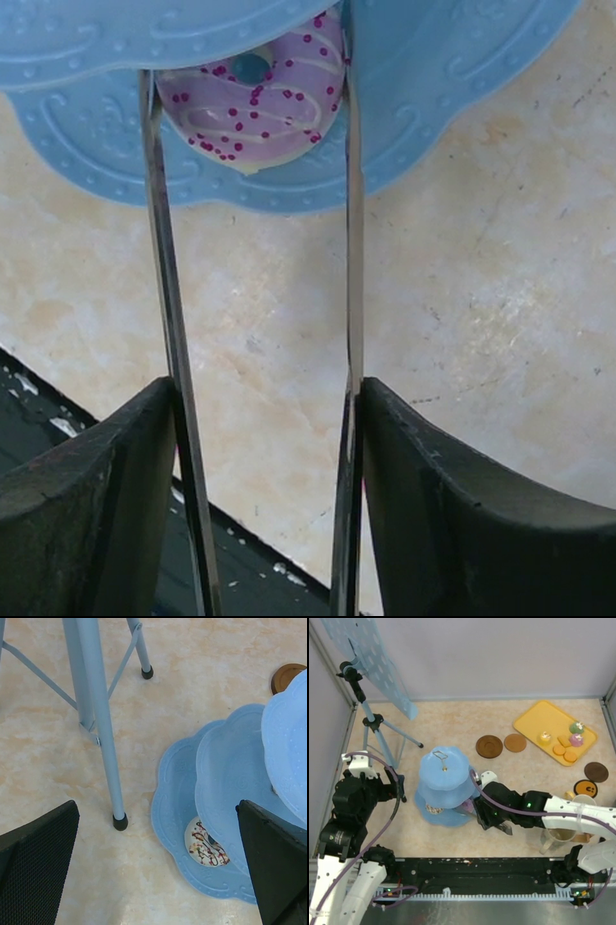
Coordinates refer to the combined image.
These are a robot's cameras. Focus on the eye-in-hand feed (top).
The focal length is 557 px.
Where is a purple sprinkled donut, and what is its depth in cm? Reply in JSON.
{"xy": [259, 97], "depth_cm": 16.8}
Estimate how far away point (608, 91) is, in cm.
20.3
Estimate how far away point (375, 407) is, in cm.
12.8
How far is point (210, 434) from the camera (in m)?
0.259
